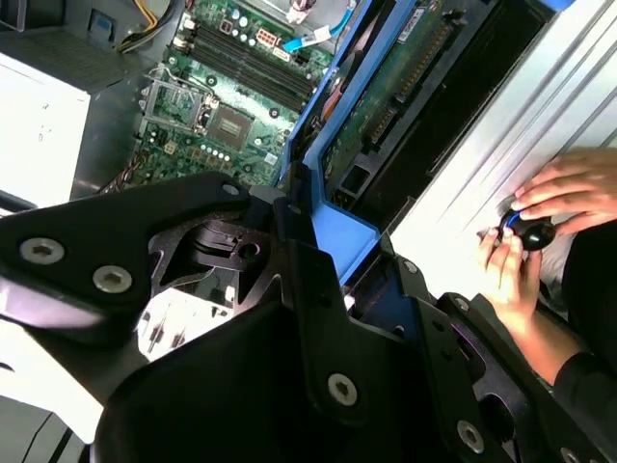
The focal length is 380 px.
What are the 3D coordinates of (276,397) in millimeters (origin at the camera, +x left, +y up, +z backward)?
(5, -30, -67)

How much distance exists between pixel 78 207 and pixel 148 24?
0.387 metres

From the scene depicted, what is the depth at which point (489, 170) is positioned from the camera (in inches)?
18.95

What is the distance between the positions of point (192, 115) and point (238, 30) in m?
0.102

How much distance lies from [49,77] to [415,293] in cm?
30.0

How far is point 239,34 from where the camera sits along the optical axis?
38.1cm

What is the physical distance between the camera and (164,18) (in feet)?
1.201

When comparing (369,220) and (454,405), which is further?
(369,220)

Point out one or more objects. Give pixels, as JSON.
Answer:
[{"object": "green circuit board", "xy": [386, 92]}]

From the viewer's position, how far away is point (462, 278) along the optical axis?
0.569 meters

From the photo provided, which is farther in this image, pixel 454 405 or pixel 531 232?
pixel 531 232

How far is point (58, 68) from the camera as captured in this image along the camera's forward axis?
0.287 m

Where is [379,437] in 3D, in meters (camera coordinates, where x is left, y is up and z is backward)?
(-0.013, -0.037, -0.068)

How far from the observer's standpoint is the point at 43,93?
0.279 metres

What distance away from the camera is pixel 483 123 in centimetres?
45.2

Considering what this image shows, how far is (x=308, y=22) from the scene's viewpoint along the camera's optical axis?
1.267 feet

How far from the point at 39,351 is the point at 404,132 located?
0.110 m

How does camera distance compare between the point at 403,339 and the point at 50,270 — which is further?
the point at 403,339
